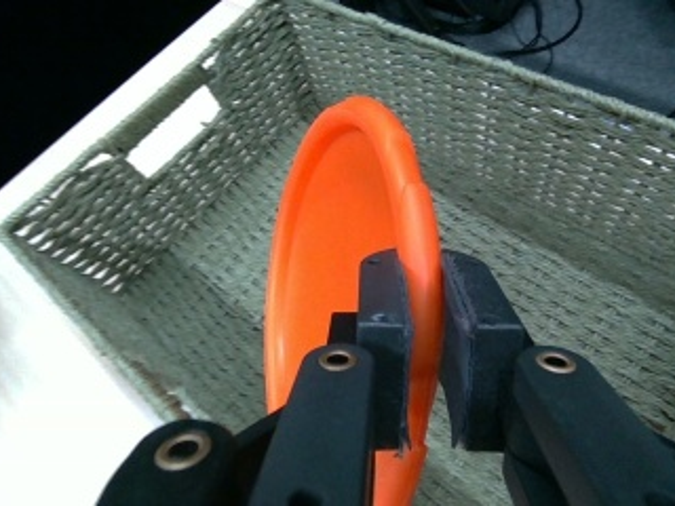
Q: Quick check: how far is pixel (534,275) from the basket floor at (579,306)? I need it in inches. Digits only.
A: 1.4
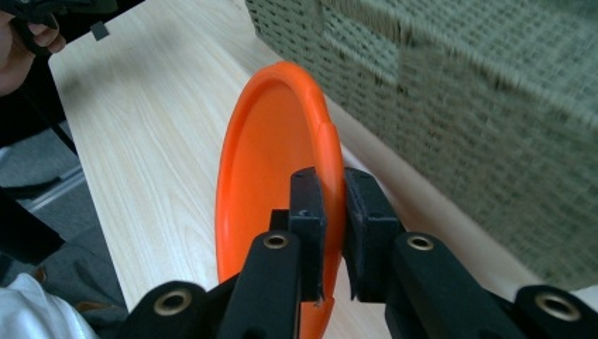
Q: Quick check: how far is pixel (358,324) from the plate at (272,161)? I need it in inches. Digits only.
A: 4.8
